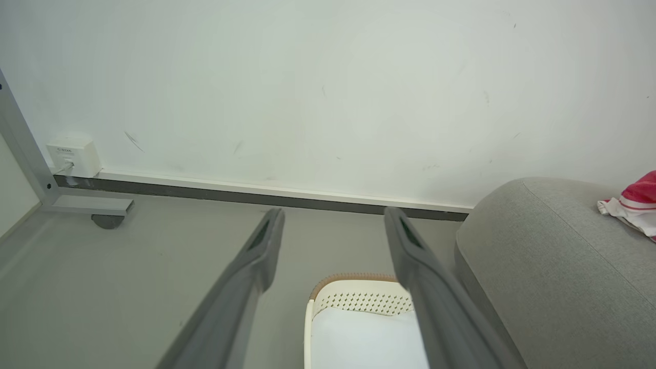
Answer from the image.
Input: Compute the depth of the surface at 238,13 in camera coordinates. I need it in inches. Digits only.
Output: 19.7
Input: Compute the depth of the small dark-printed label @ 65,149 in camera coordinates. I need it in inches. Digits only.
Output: 23.1
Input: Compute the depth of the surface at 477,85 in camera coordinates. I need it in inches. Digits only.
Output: 24.9
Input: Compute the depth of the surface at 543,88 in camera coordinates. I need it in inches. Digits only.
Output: 25.5
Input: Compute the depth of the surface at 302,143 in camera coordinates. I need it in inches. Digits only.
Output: 27.2
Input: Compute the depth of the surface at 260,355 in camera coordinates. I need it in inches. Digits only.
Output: 18.3
